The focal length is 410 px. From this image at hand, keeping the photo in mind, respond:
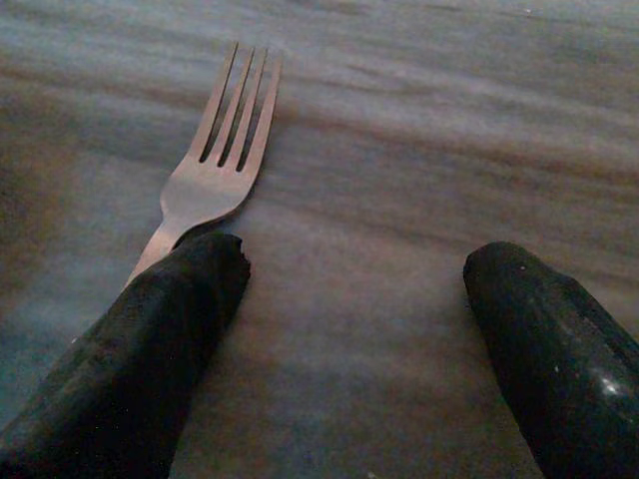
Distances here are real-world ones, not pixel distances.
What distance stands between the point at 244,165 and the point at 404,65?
71 millimetres

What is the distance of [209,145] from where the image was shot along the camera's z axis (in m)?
0.126

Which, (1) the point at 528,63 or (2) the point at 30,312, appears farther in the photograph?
(1) the point at 528,63

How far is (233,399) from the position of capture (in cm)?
8.8

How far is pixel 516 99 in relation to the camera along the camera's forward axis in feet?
0.459

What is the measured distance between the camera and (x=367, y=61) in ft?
0.480

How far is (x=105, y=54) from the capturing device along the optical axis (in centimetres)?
14.5

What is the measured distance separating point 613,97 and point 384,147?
0.292 feet

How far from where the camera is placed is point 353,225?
114mm

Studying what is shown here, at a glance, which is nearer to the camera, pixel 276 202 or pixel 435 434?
pixel 435 434

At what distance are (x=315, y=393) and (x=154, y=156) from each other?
83mm

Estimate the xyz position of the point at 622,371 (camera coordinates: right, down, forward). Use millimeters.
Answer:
(42, 19, 55)

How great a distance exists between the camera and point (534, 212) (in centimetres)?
11.8

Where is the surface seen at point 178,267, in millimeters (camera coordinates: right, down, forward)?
(-26, 7, 76)

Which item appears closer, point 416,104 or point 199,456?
point 199,456

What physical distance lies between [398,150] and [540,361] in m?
0.078

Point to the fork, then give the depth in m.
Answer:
(215, 171), 0.119 m

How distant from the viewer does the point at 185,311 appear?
0.232ft
